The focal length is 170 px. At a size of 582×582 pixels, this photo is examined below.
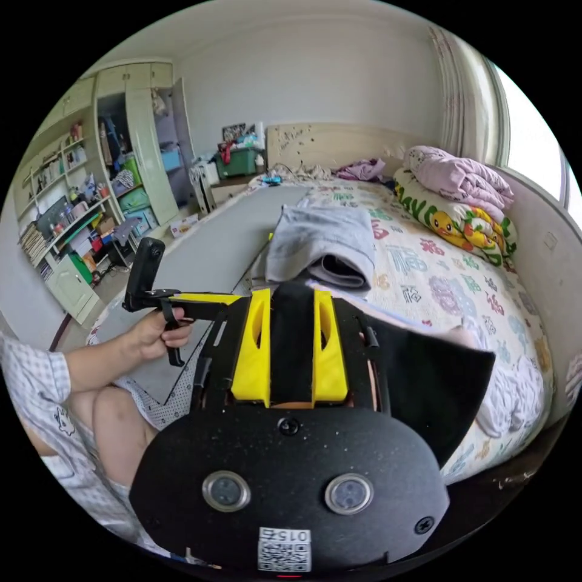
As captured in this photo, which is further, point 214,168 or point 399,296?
point 214,168

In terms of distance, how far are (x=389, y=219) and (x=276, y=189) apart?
3.225 ft

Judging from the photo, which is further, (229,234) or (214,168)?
(214,168)

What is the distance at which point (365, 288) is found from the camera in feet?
1.445

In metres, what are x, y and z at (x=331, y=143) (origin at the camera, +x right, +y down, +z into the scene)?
(0.481, -1.808, 1.543)

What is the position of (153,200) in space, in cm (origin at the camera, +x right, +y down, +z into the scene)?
(-201.9, -137.4, 176.9)

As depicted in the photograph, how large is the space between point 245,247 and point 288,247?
0.234m

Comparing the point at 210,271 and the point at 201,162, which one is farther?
the point at 201,162

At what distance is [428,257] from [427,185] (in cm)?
66.9

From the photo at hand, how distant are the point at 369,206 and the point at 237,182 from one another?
1.613 meters

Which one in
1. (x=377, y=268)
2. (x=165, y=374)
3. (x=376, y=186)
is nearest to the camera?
(x=165, y=374)

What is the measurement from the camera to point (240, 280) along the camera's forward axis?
50.0 centimetres

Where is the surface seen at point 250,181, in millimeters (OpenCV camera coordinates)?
(-452, -1256, 1626)

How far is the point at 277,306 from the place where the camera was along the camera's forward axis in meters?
0.272

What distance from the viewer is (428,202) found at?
2.384 feet

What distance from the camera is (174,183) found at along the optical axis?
2.132 metres

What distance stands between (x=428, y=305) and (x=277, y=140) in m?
2.419

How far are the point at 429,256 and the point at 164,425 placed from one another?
3.277 ft

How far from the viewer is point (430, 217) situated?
0.708m

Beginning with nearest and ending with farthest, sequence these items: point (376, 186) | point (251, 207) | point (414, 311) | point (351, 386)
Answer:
point (351, 386)
point (414, 311)
point (251, 207)
point (376, 186)

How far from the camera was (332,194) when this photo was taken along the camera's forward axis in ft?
3.793

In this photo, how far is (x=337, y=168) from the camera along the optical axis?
1.701 meters

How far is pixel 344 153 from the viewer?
1.580 m
